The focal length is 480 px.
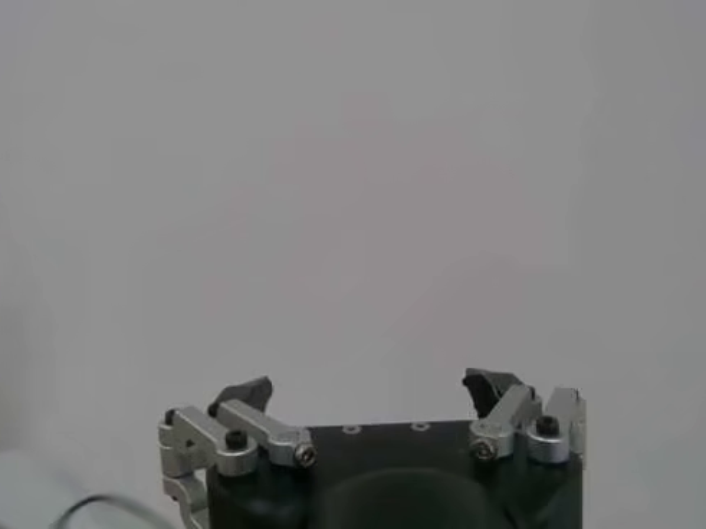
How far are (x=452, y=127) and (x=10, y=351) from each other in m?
0.820

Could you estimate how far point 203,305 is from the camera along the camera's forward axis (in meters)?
0.566

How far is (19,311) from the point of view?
2.594 feet

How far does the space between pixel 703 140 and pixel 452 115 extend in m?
0.183

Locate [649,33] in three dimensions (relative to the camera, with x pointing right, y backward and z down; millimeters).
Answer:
(210, -340, -164)

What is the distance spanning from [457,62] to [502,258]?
17.5 cm

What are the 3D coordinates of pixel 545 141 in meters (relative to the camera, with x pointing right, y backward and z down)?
(0.151, -0.375, -0.096)

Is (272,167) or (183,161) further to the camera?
(183,161)

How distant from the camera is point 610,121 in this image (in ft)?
1.150

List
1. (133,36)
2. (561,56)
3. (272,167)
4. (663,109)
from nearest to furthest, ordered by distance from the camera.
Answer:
1. (663,109)
2. (561,56)
3. (272,167)
4. (133,36)

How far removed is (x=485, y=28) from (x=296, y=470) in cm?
39.3

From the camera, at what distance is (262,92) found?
1.756 feet

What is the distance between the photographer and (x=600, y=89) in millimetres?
355

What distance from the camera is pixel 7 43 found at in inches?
33.33

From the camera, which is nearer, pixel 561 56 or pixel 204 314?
pixel 561 56

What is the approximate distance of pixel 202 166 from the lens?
22.88 inches

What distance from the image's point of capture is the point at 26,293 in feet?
2.572

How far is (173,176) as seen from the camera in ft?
1.998

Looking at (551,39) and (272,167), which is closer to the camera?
(551,39)

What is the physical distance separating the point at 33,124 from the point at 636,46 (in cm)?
87.0

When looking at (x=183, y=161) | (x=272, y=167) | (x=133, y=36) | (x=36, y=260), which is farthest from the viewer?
(x=36, y=260)

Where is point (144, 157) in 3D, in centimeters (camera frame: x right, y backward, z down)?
(-28.4, -64.0, -14.5)

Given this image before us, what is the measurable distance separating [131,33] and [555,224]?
0.633 meters
